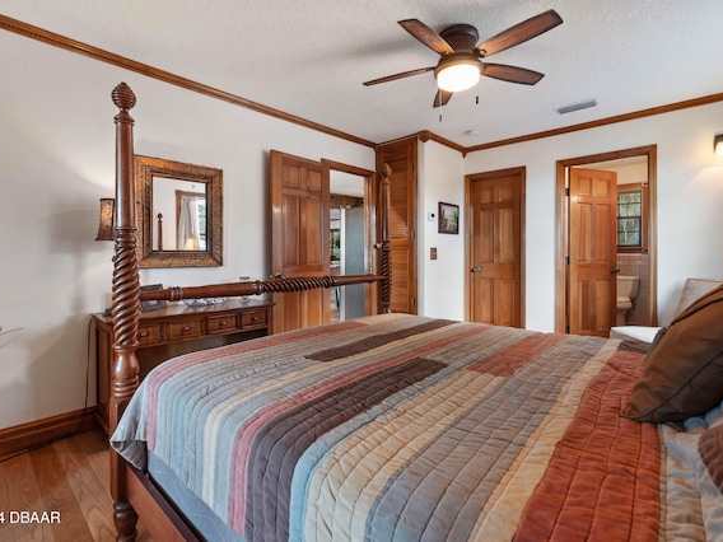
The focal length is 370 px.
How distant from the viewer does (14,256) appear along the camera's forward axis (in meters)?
2.20

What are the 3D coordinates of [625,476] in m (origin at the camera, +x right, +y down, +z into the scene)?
(0.47, 0.36, 0.65)

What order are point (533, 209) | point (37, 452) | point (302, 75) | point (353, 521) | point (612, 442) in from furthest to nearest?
point (533, 209), point (302, 75), point (37, 452), point (612, 442), point (353, 521)

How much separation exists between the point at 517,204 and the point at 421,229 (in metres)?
1.27

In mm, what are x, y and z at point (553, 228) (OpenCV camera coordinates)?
(2141, -475, 4102)

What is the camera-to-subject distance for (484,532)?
54 cm

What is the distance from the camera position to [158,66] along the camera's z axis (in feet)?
8.86

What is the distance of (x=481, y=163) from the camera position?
15.2 feet

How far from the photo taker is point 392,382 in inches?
44.6

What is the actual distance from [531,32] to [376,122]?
6.66 feet

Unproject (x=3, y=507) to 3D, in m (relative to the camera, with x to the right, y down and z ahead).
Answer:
(-1.64, 1.08, 1.72)

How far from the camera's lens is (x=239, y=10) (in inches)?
82.6

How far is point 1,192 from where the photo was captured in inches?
85.1

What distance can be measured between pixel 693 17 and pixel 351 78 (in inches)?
84.7

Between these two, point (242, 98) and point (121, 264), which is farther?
point (242, 98)

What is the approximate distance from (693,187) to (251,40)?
388 centimetres

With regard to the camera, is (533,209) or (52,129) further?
(533,209)

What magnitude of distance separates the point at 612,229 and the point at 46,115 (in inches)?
204

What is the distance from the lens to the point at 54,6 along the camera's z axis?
208cm

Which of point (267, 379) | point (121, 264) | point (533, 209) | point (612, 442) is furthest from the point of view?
point (533, 209)

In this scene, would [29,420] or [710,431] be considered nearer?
[710,431]

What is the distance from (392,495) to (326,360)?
74 centimetres

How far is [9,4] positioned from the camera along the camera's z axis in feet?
6.75
